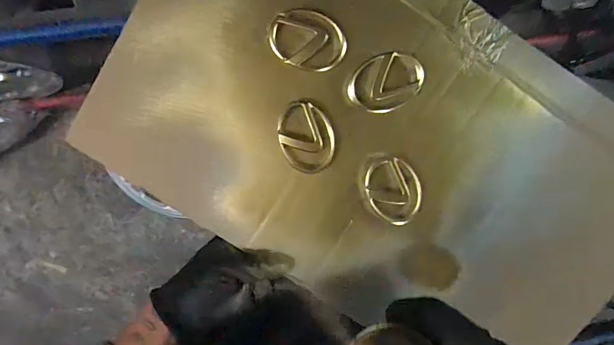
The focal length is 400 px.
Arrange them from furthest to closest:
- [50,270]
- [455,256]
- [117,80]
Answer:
[50,270], [455,256], [117,80]

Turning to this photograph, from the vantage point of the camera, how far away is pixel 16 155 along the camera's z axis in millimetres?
1211

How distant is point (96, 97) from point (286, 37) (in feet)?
0.558

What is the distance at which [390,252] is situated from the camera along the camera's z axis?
37.8 cm

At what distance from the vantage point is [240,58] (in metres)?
0.356

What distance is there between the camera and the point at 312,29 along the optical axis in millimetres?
334

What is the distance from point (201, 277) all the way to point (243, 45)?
0.213 metres

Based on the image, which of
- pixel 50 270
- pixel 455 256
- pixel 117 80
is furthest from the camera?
pixel 50 270

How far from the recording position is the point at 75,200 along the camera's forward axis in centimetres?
130.8

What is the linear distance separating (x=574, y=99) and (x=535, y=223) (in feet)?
0.374

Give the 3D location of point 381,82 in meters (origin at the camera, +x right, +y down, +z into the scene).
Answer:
(0.061, -0.075, 0.344)

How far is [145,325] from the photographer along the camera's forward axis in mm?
354

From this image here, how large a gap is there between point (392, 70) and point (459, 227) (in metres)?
0.156

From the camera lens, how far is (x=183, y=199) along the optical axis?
0.369 metres

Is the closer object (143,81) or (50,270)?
(143,81)

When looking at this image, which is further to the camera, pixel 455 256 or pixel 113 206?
pixel 113 206

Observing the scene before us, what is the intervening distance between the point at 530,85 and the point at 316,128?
19.8 cm

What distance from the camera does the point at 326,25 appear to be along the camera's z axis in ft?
1.094

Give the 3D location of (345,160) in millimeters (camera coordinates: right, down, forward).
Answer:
(35, -10, 375)

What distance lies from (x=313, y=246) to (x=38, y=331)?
4.677ft

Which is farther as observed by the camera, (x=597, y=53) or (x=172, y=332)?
(x=597, y=53)

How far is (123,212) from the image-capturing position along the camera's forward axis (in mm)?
1332

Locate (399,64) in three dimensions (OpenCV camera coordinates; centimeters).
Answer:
(7.7, -9.0, 34.5)
